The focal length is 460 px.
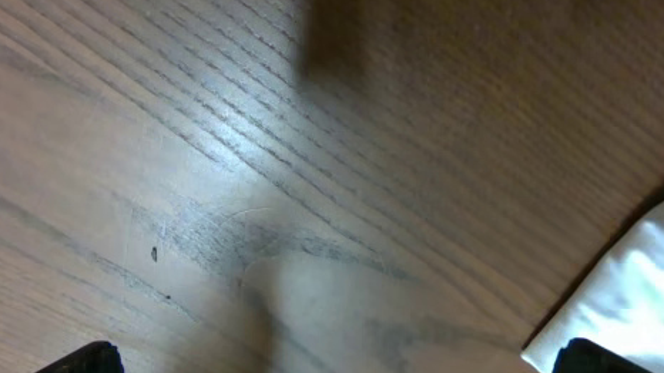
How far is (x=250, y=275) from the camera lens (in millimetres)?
200

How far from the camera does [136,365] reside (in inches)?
8.97

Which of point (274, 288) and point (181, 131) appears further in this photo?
point (274, 288)

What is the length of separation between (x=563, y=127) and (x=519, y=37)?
0.037 meters

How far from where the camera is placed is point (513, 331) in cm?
20.6

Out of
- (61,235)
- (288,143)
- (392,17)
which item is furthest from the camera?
(61,235)

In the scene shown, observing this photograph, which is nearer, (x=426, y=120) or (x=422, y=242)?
(x=426, y=120)

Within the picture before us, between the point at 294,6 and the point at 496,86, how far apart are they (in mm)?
74

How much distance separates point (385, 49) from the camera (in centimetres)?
15.7

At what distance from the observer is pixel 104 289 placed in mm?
208

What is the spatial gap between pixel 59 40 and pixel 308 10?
0.087 m

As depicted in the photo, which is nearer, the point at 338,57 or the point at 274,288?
the point at 338,57

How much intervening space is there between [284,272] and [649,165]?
0.148 m

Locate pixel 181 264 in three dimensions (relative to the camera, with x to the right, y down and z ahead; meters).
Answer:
(-0.065, 0.034, 0.199)

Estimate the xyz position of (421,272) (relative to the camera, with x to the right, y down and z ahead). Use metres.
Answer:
(0.038, 0.037, 0.195)

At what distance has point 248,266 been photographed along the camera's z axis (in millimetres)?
198

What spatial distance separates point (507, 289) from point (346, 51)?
0.396 ft

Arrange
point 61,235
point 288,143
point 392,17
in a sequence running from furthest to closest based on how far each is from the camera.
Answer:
point 61,235 > point 288,143 > point 392,17

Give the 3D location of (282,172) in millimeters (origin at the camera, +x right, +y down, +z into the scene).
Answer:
(-19, -5, 179)

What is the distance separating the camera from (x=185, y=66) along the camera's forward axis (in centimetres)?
16.3

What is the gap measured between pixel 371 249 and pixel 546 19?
0.345 feet

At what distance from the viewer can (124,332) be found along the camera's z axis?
0.219 metres

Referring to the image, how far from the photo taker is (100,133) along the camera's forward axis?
176 mm
